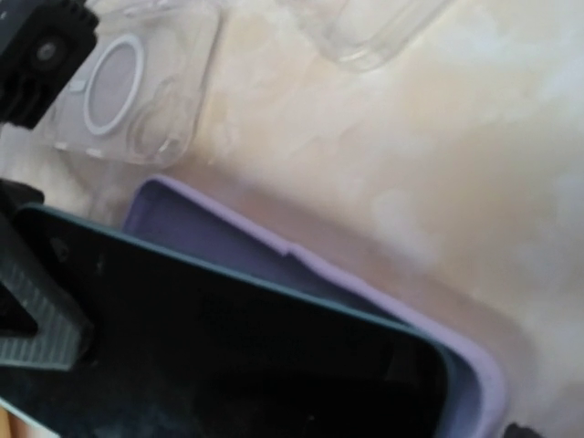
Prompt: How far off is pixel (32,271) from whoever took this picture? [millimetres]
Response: Maybe 131 millimetres.

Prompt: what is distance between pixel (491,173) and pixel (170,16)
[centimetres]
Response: roughly 16.5 centimetres

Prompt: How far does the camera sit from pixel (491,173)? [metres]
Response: Close to 0.112 metres.

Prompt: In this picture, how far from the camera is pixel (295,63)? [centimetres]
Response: I'd say 15.5 centimetres.

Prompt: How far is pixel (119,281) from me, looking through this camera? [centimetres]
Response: I'd say 13.1 centimetres.

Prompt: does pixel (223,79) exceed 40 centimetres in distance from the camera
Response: No.

